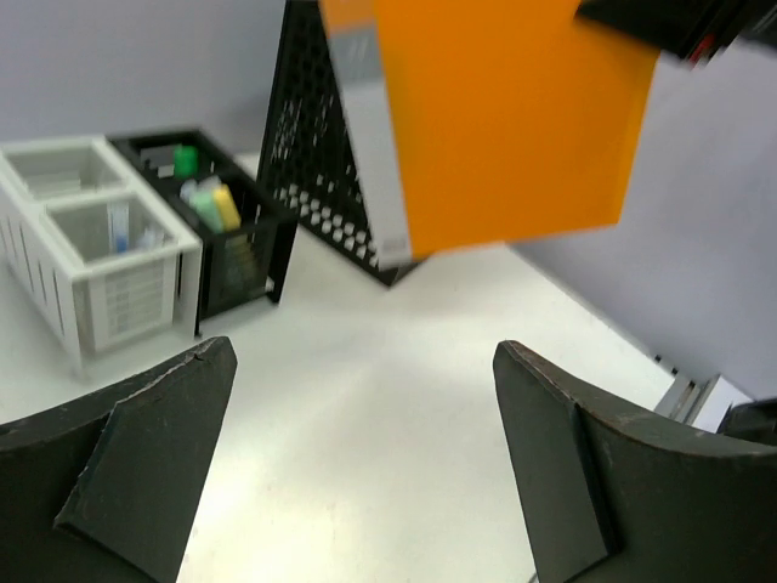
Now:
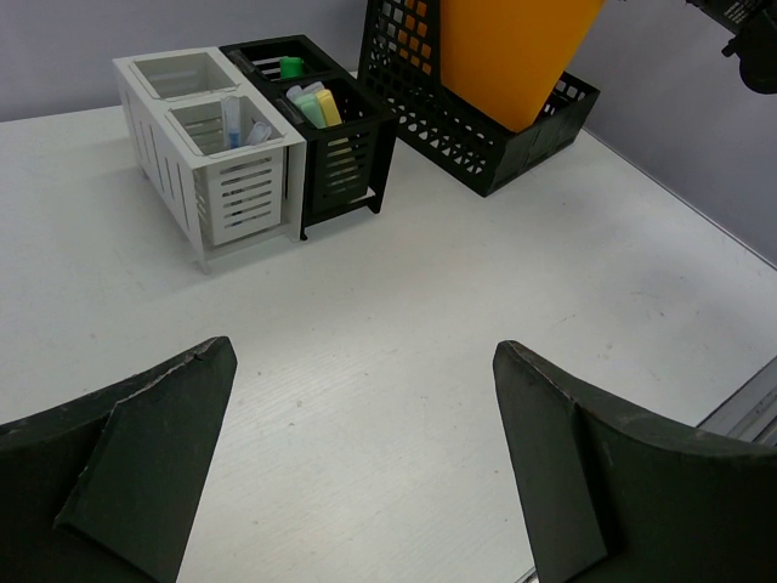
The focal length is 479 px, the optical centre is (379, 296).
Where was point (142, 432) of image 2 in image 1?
on the gripper
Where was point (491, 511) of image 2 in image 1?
out of view
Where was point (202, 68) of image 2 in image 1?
[84, 160]
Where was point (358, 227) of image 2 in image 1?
[257, 321]
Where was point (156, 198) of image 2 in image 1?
[24, 296]
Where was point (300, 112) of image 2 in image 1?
[195, 210]
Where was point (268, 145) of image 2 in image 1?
[161, 249]
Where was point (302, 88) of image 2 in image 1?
[198, 182]
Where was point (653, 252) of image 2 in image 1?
[539, 334]
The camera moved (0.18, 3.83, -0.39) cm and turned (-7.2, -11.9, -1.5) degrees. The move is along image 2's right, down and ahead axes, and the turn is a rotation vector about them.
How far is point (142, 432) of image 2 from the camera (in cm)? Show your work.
Match in image 1: it moves with the camera, so can't triangulate
Depth ≈ 9.5 cm
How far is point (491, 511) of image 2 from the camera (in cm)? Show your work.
Match in image 1: out of view, so can't triangulate
Depth ≈ 37.7 cm
